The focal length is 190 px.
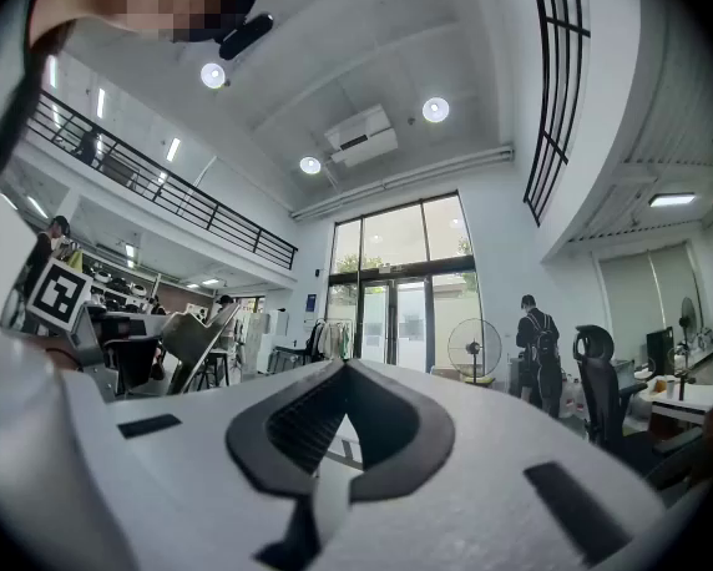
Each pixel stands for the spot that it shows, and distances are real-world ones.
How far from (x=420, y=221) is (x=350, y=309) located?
273.5cm

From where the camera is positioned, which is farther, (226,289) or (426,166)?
(226,289)

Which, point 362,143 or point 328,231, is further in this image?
point 328,231

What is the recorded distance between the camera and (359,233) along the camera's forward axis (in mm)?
5098

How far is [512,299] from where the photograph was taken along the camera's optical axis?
275.7cm

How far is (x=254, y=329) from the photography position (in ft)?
16.180

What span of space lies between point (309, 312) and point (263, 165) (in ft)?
14.968

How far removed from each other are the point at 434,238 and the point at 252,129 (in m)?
5.604

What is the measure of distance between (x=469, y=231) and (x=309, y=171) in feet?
13.200

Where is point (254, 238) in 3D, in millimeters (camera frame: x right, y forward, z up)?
(-2667, 4434, 1200)

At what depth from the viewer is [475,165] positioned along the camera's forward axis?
3354 mm

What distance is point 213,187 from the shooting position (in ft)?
11.396

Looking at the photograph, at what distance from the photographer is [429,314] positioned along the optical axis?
3.668 meters

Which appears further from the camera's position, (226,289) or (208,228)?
(226,289)

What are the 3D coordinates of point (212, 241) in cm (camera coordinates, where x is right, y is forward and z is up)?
(-302.3, 325.6, 88.2)

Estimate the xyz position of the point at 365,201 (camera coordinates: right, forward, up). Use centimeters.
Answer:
(27.5, 484.4, 230.2)

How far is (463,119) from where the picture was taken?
3069 millimetres

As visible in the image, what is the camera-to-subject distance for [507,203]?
3073mm

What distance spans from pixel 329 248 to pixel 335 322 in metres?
2.085

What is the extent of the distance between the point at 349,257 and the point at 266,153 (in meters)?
4.076

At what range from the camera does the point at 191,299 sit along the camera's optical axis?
666.5 centimetres
